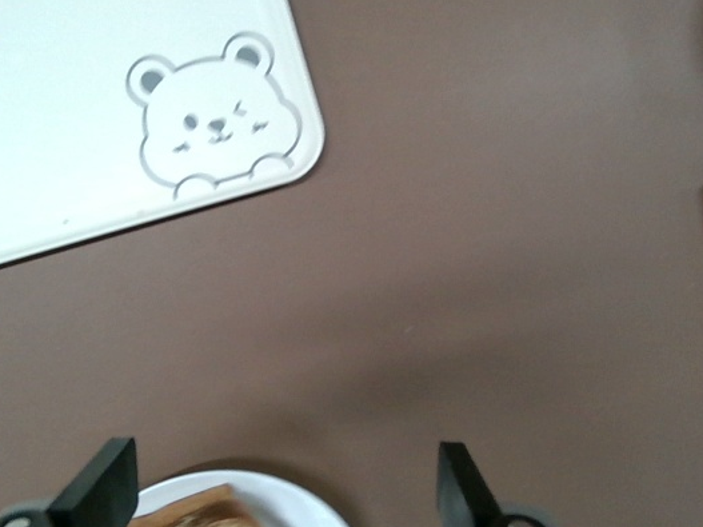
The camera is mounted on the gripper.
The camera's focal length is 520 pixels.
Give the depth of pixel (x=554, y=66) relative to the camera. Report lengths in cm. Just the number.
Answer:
41
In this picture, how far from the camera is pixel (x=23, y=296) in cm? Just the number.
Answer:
35
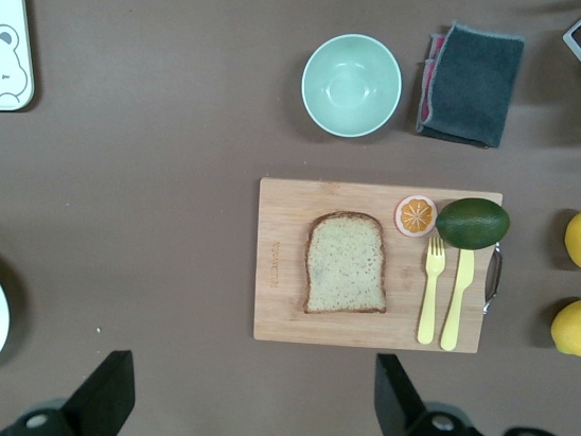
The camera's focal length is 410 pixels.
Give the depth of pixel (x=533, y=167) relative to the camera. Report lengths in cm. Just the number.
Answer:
56
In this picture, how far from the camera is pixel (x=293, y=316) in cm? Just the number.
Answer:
60
